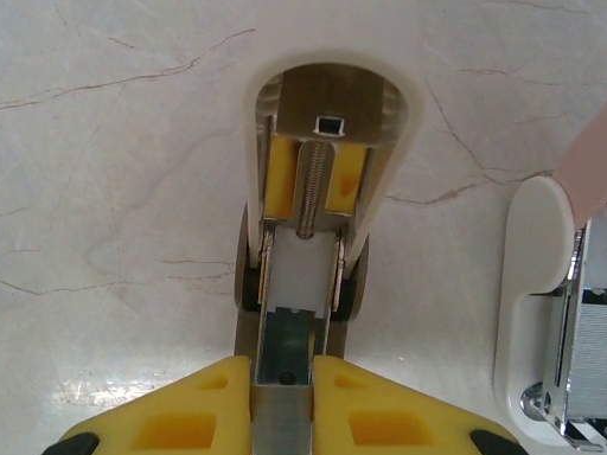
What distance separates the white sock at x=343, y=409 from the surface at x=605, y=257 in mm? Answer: no white sock in this image
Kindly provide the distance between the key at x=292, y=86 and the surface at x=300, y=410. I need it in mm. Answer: key not found
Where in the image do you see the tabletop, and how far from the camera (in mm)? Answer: x=77, y=42, 113 mm
